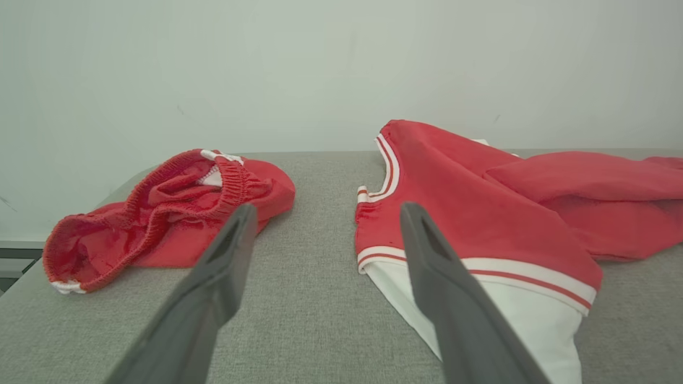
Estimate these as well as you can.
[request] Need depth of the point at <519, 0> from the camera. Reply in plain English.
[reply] It's 58.7 centimeters away.
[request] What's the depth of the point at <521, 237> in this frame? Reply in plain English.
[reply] The depth is 25.0 centimeters.
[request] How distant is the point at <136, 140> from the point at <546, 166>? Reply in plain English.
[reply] ~69.1 centimeters
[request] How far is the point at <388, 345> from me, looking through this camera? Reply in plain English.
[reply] Depth: 22.9 centimeters.
